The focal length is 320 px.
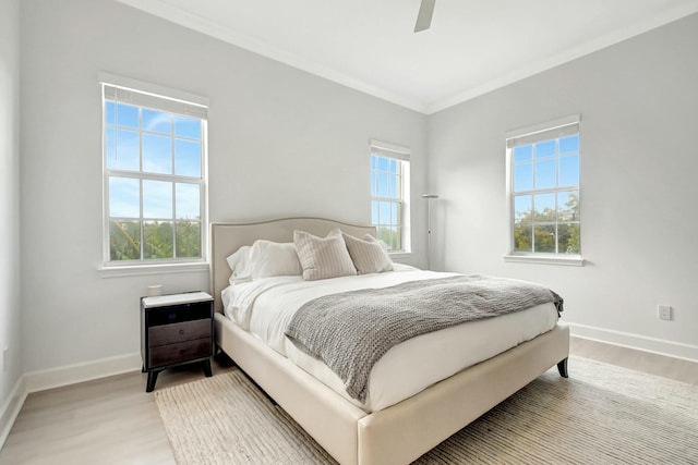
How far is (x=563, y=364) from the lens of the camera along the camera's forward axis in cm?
236

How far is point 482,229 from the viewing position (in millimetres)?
4180

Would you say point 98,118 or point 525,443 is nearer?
point 525,443

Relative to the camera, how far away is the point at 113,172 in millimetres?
2551

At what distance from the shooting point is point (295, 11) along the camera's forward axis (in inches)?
107

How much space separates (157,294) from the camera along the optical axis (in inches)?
99.6

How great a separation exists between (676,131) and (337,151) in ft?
10.2

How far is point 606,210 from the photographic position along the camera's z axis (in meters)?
3.15

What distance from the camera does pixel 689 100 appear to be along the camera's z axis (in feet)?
8.86

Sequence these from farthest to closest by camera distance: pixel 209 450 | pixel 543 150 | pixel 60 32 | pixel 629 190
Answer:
pixel 543 150, pixel 629 190, pixel 60 32, pixel 209 450

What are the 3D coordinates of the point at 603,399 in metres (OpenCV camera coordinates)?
(1.62, 1.06, 2.06)

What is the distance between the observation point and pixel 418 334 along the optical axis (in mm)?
1408

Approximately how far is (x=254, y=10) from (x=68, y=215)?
2160 mm

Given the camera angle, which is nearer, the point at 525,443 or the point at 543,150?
the point at 525,443

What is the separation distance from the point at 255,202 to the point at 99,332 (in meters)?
1.61

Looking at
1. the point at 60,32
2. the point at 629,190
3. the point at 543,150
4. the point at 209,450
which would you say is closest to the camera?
the point at 209,450

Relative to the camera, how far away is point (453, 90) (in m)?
4.31

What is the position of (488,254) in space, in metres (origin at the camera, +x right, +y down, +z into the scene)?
(1.76, 0.28, 4.12)

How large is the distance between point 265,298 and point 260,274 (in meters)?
0.57

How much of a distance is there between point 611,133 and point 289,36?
10.5ft

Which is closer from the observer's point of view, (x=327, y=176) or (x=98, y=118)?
(x=98, y=118)

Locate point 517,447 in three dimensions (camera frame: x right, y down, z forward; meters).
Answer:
(0.83, 1.06, 1.60)

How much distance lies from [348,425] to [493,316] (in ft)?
3.23
